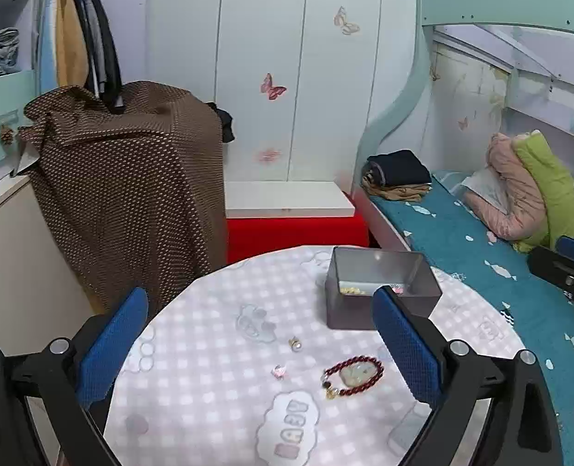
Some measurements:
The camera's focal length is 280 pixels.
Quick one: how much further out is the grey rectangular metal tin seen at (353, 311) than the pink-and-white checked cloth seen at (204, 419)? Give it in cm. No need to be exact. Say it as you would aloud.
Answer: ten centimetres
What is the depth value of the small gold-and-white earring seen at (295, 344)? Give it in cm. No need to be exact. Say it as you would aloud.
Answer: thirty-three centimetres
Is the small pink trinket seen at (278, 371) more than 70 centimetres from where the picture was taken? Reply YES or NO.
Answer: NO
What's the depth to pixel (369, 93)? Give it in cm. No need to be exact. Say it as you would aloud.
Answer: one hundred thirty centimetres
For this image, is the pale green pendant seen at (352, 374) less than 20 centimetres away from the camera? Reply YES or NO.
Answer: NO
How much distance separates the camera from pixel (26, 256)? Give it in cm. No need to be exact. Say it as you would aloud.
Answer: fifty-two centimetres
